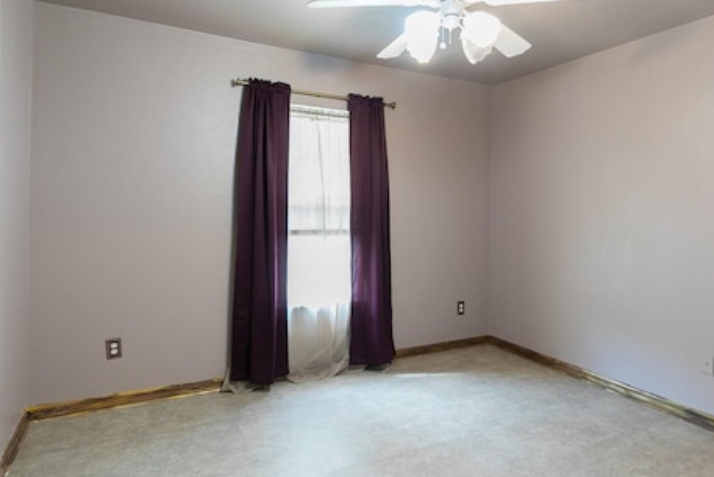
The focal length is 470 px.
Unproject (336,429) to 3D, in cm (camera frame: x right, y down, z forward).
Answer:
(-10, 104, 267)

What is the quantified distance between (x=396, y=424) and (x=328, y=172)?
178cm

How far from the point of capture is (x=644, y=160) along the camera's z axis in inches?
114

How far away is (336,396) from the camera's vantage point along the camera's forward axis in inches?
123

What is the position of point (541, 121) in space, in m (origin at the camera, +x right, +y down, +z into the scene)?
(1.51, -0.96, 3.64)

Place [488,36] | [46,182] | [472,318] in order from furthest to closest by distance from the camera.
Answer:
1. [472,318]
2. [46,182]
3. [488,36]

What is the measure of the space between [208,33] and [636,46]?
2.83m

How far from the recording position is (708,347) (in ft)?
8.59

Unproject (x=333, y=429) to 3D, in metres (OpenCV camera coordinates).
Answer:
(-0.12, 1.04, 2.67)

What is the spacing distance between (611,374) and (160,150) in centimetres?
335

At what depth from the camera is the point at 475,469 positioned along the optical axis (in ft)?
7.36

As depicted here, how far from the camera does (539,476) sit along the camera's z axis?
7.16ft

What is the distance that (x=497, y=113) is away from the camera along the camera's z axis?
13.4ft

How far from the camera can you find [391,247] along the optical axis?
12.5ft

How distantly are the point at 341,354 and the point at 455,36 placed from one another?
2402 mm

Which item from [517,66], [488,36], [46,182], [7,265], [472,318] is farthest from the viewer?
[472,318]

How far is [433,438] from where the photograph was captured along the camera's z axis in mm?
2547

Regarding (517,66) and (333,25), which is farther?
(517,66)

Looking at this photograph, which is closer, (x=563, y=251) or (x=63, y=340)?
(x=63, y=340)

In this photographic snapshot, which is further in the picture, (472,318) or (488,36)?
(472,318)

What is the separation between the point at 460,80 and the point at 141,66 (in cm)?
251

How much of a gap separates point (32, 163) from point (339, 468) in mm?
2350

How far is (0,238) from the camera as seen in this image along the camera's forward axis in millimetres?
2170
